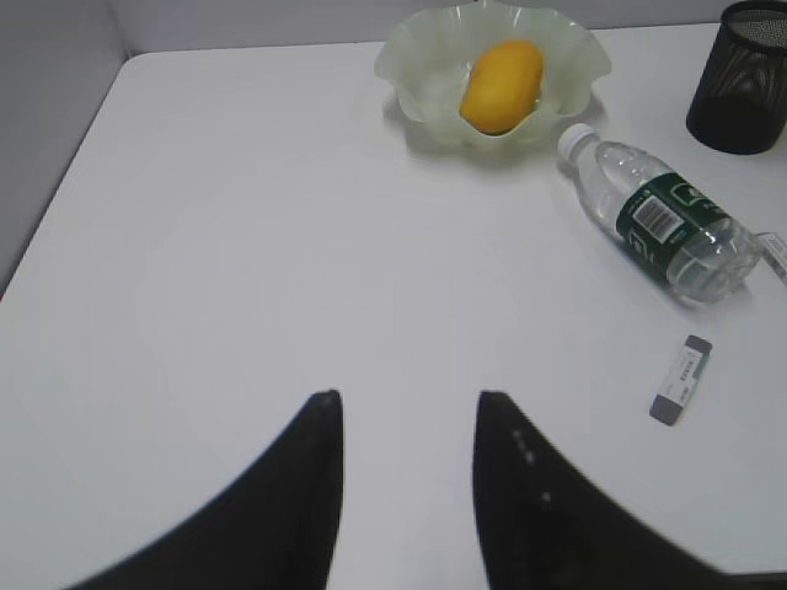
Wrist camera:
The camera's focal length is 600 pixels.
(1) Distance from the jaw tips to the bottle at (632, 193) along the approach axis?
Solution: ~331 mm
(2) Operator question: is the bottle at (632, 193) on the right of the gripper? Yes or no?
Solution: yes
